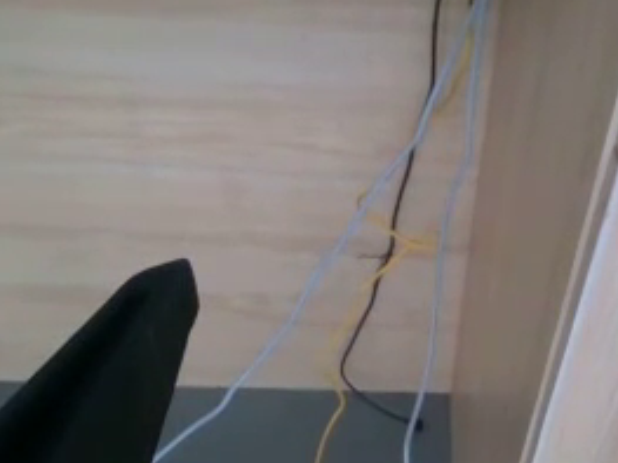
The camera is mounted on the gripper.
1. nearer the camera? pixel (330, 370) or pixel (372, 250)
pixel (372, 250)
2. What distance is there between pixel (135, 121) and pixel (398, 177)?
299mm
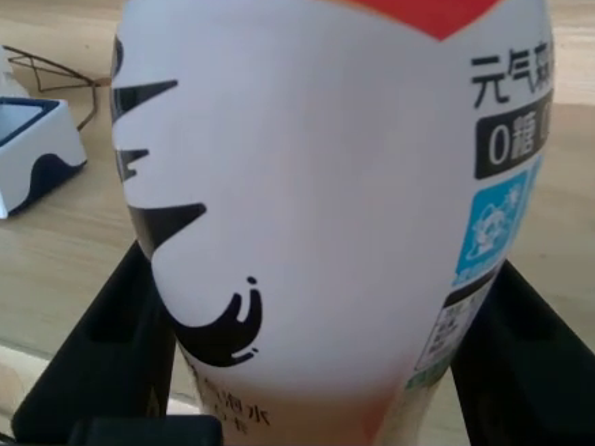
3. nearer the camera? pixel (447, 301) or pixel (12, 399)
pixel (447, 301)
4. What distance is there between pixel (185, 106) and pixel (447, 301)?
49mm
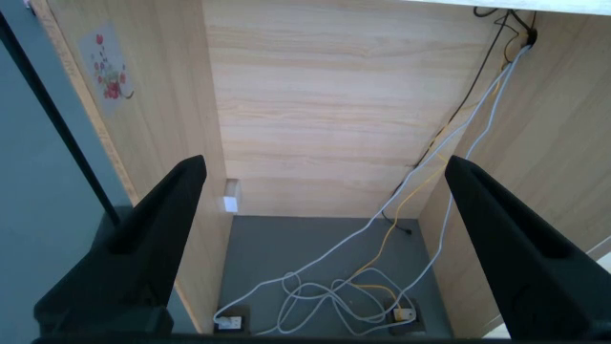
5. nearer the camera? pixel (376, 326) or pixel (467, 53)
pixel (467, 53)
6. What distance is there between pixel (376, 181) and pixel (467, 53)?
459mm
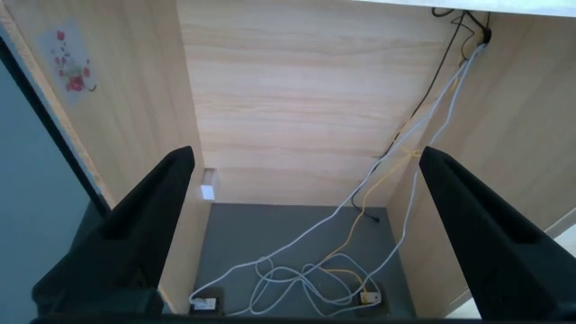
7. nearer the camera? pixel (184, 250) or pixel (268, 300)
pixel (184, 250)
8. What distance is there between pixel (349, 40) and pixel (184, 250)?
701mm
